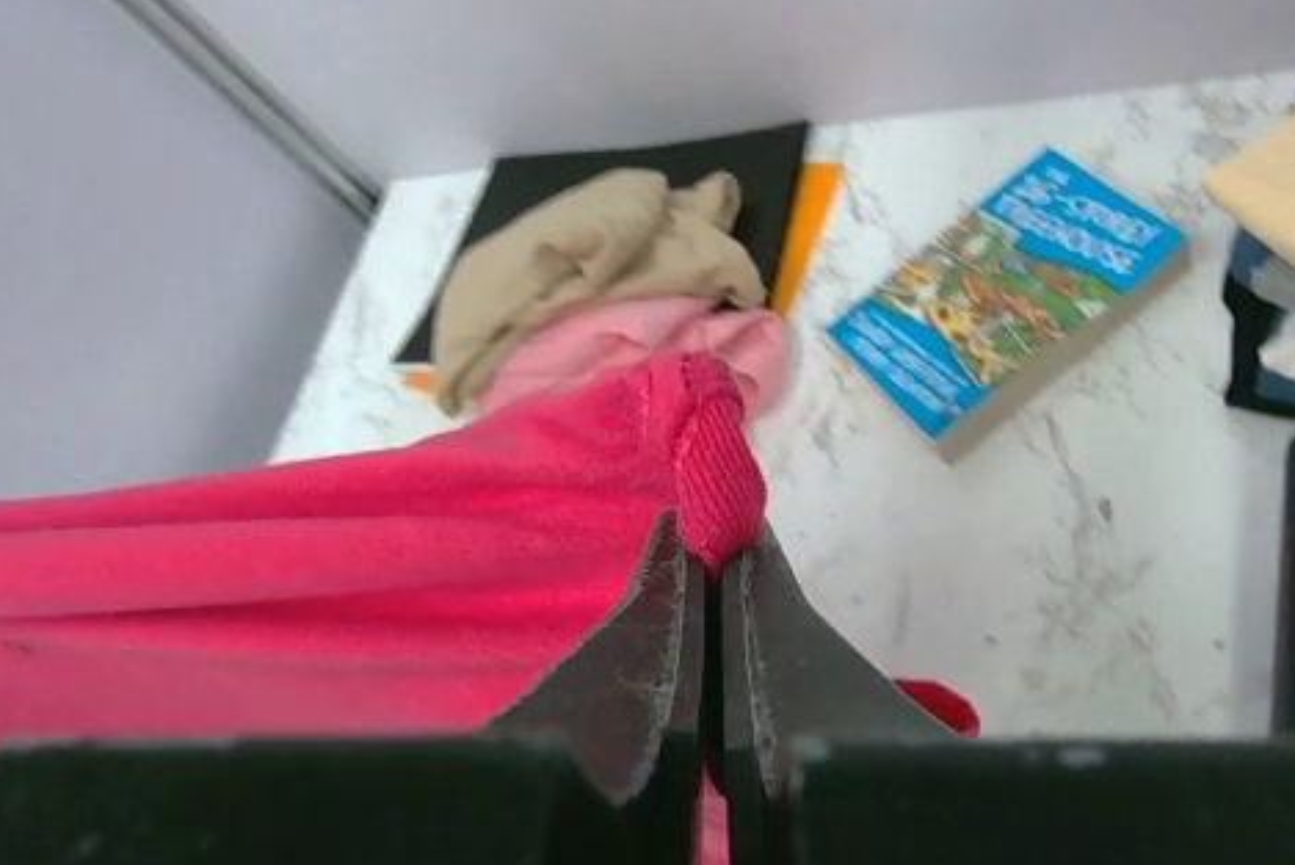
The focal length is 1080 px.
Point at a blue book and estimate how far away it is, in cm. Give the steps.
Pixel: (1009, 294)
Edges: (887, 395), (1124, 197)
Size in pixels = sqrt((1124 - 887)**2 + (395 - 197)**2) = 309 px
True size ~ 19.6 cm
Depth = focal length * true size / size in pixels = 1080 * 19.6 / 309 = 68.5 cm
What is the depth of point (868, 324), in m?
0.721
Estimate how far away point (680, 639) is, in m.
0.099
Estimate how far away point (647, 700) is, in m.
0.085
